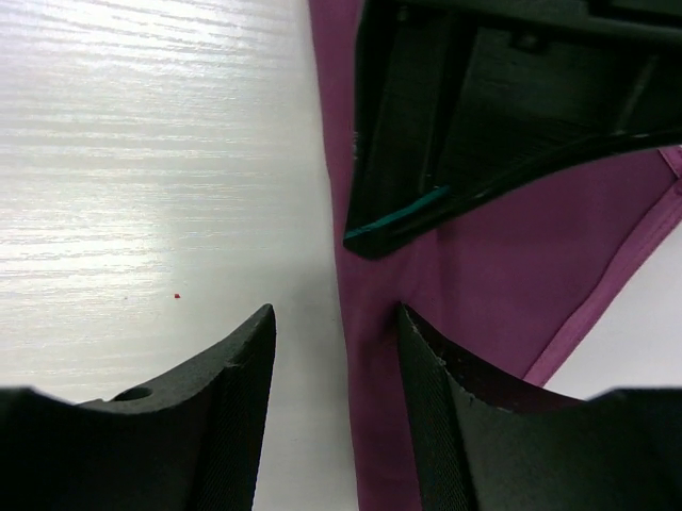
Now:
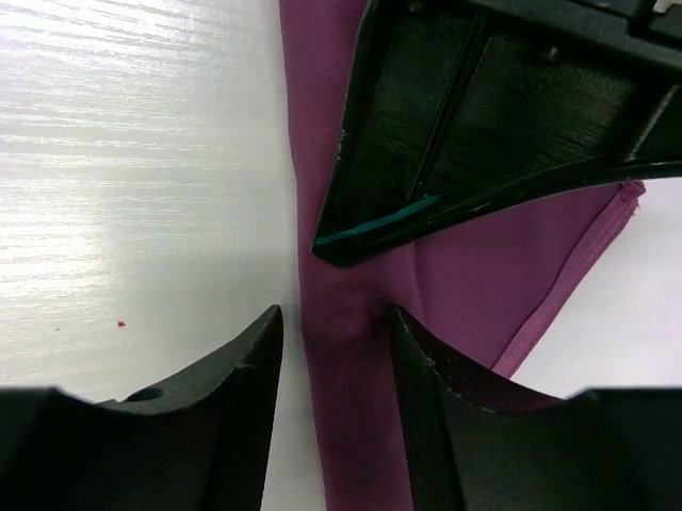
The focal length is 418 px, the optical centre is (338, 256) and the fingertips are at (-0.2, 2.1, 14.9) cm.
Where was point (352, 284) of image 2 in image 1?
[381, 275]
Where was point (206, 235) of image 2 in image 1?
[252, 220]
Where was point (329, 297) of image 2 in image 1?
[360, 289]
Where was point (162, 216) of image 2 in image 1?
[213, 201]
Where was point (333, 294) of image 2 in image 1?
[363, 285]
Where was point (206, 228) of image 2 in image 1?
[252, 213]
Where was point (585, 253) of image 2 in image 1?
[636, 249]
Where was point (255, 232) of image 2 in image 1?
[297, 221]
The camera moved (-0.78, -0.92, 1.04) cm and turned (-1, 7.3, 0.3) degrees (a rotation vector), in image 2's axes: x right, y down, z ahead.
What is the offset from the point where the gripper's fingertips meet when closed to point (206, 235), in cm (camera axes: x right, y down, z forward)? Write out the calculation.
Same point in image 1: (252, 220)
Lens distortion: small
Corrected for the turn = (252, 220) rotated by (1, -7.3, -0.3) degrees = (194, 212)
Disparity in y = 212 - 235 = -23 px
Pixels from centre = 212 - 256 = -44 px
Depth = (focal length · move down - pixels from centre · move ahead) / disparity = (418 · (-0.92) - (-44) · 1.04) / (-23) = (-384.56 - (-45.76)) / (-23) = -338.8 / (-23) = 14.7 cm
Right of the camera = (x - centre x) · depth / focal length = (206 - 338) · 14.7 / 418 = -4.6 cm
Down from the camera = (y - centre y) · depth / focal length = (235 - 256) · 14.7 / 418 = -0.7 cm
From the fingertips = (right, down, depth) - fingertips = (-4.6, -0.7, 14.7) - (-0.2, 2.1, 14.9) = (-4.4, -2.8, -0.2) cm
Between the fingers? no
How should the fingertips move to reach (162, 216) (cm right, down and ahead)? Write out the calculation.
Same point in image 1: (213, 201)
Lens distortion: small
Corrected for the turn = (213, 201) rotated by (1, -7.3, -0.3) degrees = (152, 192)
Disparity in y = 192 - 216 = -24 px
Pixels from centre = 192 - 256 = -64 px
Depth = (focal length · move down - pixels from centre · move ahead) / disparity = (418 · (-0.92) - (-64) · 1.04) / (-24) = (-384.56 - (-66.56)) / (-24) = -318 / (-24) = 13.2 cm
Right of the camera = (x - centre x) · depth / focal length = (162 - 338) · 13.2 / 418 = -5.6 cm
Down from the camera = (y - centre y) · depth / focal length = (216 - 256) · 13.2 / 418 = -1.3 cm
From the fingertips = (right, down, depth) - fingertips = (-5.6, -1.3, 13.2) - (-0.2, 2.1, 14.9) = (-5.4, -3.4, -1.7) cm
Between the fingers? no
